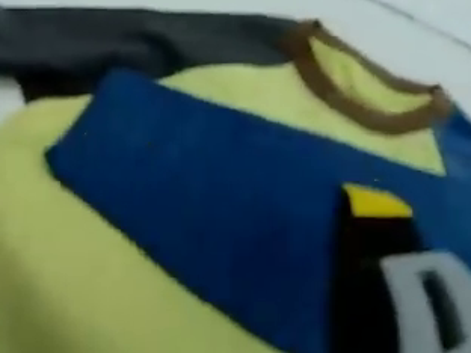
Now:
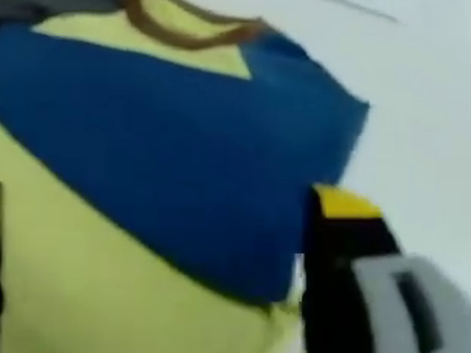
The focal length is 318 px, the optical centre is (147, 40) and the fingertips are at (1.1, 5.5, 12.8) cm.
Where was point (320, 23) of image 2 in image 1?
out of view
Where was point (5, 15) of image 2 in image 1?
[110, 52]
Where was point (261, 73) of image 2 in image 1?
[451, 165]
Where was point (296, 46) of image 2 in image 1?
out of view
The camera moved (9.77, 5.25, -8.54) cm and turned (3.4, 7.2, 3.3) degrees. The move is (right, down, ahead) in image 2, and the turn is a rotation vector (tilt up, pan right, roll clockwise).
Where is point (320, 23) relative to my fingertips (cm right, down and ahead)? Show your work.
Match in image 1: out of view, so can't triangulate
Estimated depth ≈ 26.7 cm
Right of the camera ≈ 16.3 cm
Down from the camera ≈ -1.6 cm
From the fingertips = (right, down, depth) - fingertips = (16.3, -1.6, 26.7) - (1.1, 5.5, 12.8) = (15.2, -7.1, 13.9) cm
Would closing now pinch that exact spot? no
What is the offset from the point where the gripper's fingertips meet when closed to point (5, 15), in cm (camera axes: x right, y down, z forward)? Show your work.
Match in image 1: (110, 52)
Lens distortion: too large to triangulate
Estimated depth ≈ 31.7 cm
Right of the camera ≈ -15.3 cm
Down from the camera ≈ -2.6 cm
From the fingertips = (right, down, depth) - fingertips = (-15.3, -2.6, 31.7) - (1.1, 5.5, 12.8) = (-16.4, -8.1, 18.9) cm
Would closing now pinch that exact spot? no
